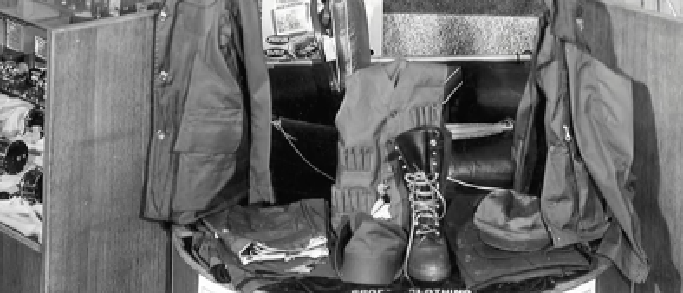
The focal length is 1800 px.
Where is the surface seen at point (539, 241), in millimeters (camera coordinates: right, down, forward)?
(517, 249, 4684)

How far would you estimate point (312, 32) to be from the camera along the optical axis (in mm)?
5943

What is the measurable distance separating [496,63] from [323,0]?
2.01 ft

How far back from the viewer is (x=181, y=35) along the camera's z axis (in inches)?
189

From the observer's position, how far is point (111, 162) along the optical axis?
4.85 meters

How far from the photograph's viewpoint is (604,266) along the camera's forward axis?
4.74 meters

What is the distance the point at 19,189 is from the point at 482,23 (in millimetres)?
2421

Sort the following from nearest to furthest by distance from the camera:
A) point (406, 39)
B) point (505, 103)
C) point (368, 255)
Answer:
point (368, 255) → point (505, 103) → point (406, 39)

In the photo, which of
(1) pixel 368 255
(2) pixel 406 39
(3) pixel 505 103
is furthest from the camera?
(2) pixel 406 39

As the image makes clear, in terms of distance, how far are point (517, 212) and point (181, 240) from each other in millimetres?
918

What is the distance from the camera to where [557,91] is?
15.4 ft

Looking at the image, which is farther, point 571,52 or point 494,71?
point 494,71

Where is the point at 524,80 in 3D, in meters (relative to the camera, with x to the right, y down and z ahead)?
(0.60, -0.21, 5.84)

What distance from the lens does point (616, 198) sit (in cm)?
469

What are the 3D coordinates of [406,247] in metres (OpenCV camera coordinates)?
(0.17, 0.26, 4.66)

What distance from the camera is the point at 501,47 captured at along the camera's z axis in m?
6.88

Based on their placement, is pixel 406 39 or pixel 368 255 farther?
pixel 406 39

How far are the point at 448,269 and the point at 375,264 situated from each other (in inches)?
7.6

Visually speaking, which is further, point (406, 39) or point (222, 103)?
point (406, 39)

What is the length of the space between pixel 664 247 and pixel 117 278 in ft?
4.95

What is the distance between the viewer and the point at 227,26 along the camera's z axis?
15.8 ft

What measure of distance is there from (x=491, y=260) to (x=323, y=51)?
1.35 m

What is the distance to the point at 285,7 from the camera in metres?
6.00
